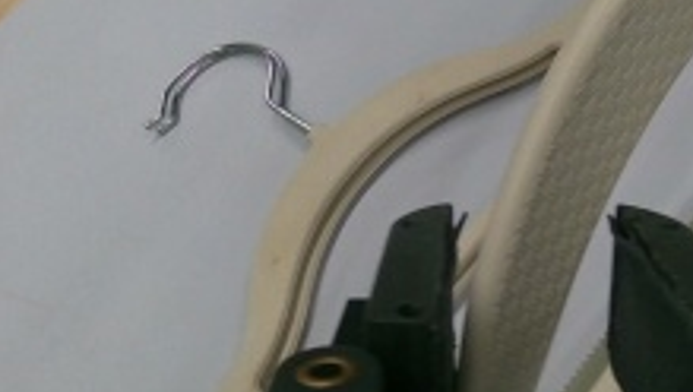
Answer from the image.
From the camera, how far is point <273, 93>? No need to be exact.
Estimated at 11 inches.

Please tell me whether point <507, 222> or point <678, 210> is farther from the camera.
Point <678, 210>, it's more distant.

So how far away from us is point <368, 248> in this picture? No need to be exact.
About 9 inches from the camera.

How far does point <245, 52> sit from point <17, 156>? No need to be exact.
Somewhere around 4 inches.

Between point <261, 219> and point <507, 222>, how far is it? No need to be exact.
Just about 7 inches.

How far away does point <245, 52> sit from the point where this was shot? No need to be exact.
Estimated at 11 inches.

